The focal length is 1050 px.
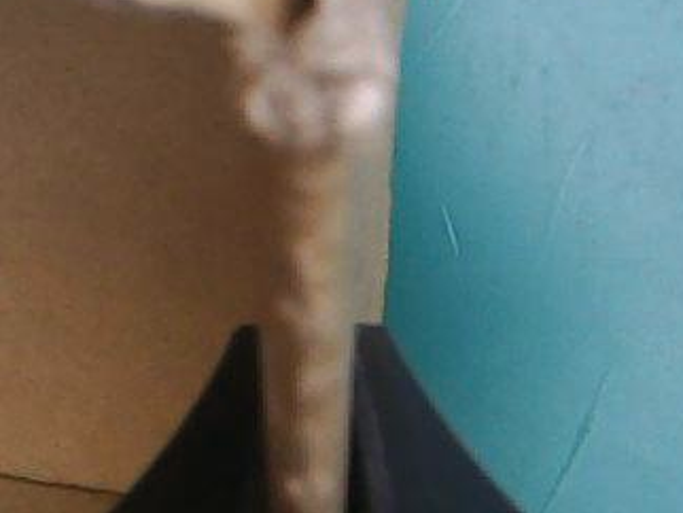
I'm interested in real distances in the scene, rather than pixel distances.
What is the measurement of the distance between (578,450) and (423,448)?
0.158 m

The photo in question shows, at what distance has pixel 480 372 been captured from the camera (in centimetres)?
24.3

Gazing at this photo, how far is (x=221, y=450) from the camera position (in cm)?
9.2

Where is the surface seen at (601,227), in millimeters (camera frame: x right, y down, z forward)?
(58, -7, 238)

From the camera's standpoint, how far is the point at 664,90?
0.765 feet

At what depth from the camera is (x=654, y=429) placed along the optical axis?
0.241 metres

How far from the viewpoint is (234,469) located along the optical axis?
89 millimetres

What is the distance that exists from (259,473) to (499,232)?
15.8 cm

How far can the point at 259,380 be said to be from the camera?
105 mm

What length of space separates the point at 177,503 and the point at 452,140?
0.543ft

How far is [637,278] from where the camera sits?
238mm

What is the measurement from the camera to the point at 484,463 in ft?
0.806

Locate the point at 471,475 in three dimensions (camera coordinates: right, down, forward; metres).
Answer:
(0.011, 0.018, 0.091)

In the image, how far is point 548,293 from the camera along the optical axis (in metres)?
0.240

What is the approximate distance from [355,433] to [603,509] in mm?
163

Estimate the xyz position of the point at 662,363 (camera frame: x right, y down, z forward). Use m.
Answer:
(0.071, 0.023, 0.240)
